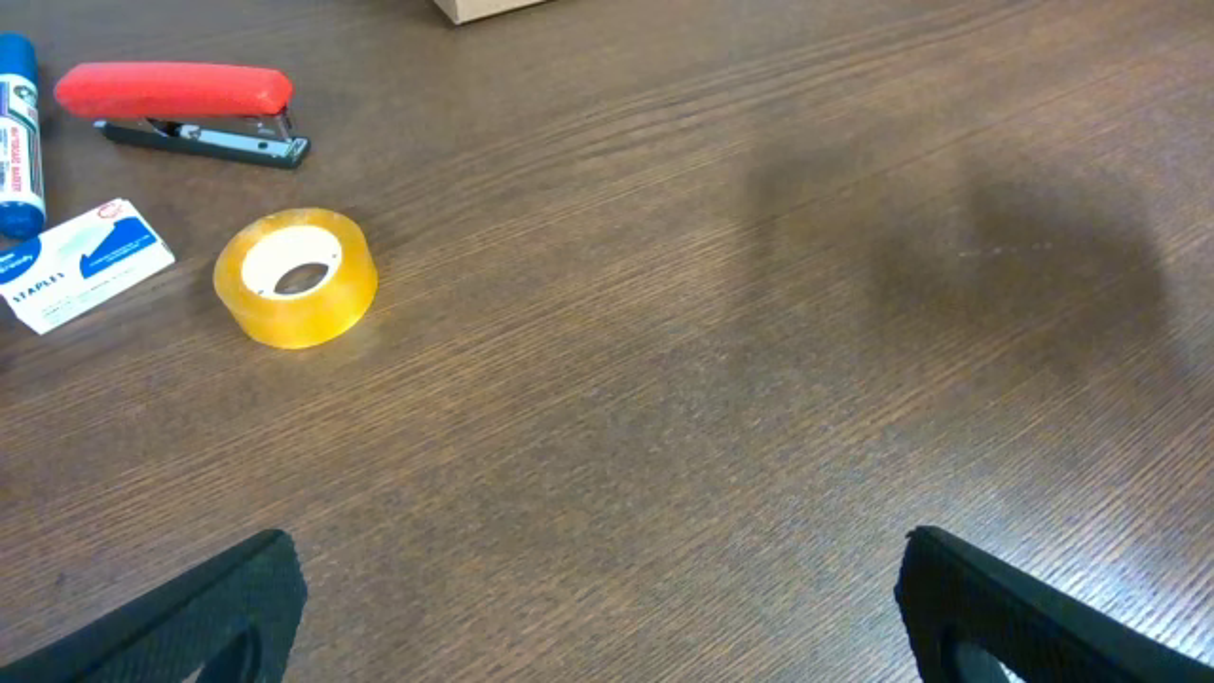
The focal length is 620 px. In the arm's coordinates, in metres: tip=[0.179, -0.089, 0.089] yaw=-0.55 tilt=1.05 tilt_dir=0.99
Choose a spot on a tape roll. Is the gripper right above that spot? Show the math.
Tape roll: at (300, 238)
Where the gripper would land: (583, 652)
Error right in the image ≈ -0.116 m
Error up in the image ≈ 0.143 m
Image right, in the arm's axes = (cos(yaw), sin(yaw)) = (cos(-0.55), sin(-0.55)) = (0.853, -0.523)
Image up, in the arm's axes = (-sin(yaw), cos(yaw)) = (0.523, 0.853)
Move = error right * image right + error up * image up = -0.116 * (0.853, -0.523) + 0.143 * (0.523, 0.853) = (-0.024, 0.183) m
Target = tip + move = (0.179, -0.089) + (-0.024, 0.183) = (0.155, 0.094) m
Distance to move = sqrt((-0.024)^2 + 0.183^2) = 0.185 m
Lined up (within 0.02 m)? 0.185 >= 0.02, so no
